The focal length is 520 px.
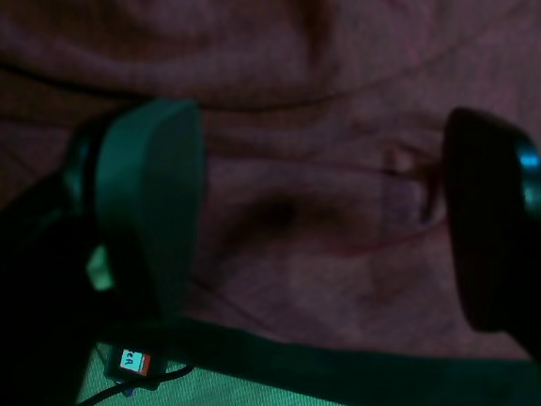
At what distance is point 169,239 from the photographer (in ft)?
0.310

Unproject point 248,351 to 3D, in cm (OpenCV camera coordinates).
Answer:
(-0.7, 5.1, 18.1)

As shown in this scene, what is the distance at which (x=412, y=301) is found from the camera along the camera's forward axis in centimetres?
16.6

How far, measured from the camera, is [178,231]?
99mm

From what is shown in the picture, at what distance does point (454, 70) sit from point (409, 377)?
10.6 centimetres

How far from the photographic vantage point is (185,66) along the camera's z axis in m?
0.155

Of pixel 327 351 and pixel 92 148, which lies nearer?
pixel 92 148

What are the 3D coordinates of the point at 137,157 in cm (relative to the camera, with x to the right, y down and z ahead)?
(-2.0, -0.7, 8.1)

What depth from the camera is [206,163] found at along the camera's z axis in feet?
0.530

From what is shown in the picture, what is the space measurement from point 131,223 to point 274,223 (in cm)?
8.7

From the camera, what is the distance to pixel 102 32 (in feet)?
0.504

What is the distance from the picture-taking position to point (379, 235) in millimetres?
163

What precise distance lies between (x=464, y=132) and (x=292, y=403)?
99.6 cm

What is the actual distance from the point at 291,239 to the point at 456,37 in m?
0.081

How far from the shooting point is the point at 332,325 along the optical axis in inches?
6.62

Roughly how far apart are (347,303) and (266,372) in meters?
0.041

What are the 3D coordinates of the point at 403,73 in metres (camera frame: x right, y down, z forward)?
(0.041, -0.040, 0.154)

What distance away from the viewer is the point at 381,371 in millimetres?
180

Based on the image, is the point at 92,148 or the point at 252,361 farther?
the point at 252,361
